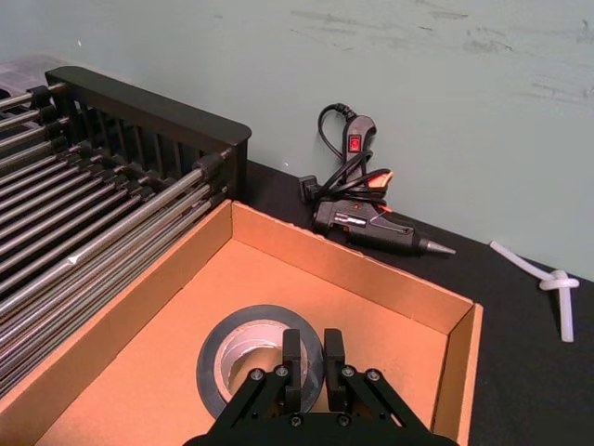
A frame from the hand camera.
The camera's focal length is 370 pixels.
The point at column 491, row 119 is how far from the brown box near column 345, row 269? about 0.161 m
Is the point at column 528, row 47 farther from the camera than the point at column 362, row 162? no
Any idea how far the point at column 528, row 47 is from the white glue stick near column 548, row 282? about 0.181 m
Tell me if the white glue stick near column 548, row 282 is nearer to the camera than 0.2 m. no
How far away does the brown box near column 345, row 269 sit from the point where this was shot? about 0.274 m
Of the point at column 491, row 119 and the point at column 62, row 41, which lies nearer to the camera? the point at column 491, row 119
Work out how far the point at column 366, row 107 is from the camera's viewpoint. about 0.319 m
